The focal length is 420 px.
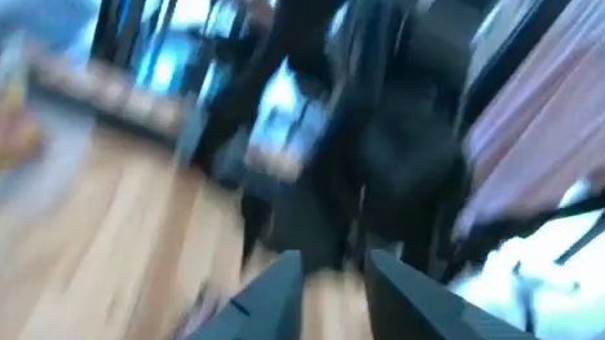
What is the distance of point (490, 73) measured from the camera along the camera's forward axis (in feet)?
2.364

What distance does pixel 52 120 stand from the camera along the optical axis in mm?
661

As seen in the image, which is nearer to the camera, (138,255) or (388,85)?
(388,85)

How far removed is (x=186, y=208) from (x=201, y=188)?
6.7 centimetres

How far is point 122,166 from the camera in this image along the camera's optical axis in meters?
0.665

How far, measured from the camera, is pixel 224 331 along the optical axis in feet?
0.204

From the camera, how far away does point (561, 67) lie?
3.112m

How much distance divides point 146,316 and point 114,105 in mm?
427

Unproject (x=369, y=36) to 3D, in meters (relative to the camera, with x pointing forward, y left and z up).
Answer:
(0.305, -0.047, 0.094)

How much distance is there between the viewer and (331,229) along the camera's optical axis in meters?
0.310

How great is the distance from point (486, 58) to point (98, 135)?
2.180ft

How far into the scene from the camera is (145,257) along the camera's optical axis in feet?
1.775

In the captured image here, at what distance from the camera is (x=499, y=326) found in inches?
2.59

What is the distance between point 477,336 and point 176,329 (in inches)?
18.91

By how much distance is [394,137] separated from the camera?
0.282m

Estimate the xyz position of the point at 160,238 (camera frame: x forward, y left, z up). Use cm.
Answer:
(58.3, 20.1, -9.7)

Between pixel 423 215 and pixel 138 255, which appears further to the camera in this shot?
pixel 138 255

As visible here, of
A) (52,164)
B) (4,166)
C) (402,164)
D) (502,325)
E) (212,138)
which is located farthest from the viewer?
(212,138)

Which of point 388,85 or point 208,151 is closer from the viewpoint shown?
point 388,85

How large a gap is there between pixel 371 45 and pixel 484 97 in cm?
51.3

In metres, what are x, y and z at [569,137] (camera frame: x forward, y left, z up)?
(3.048, -1.920, 0.230)

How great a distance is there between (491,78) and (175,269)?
0.594 m

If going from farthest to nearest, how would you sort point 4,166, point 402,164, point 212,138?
point 212,138 → point 4,166 → point 402,164
